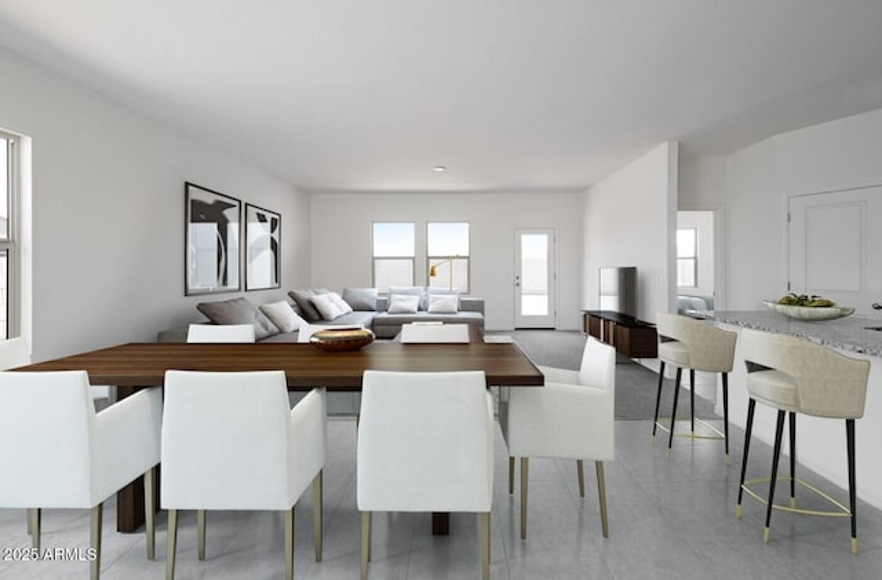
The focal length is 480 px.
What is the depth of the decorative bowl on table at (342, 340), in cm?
253.9
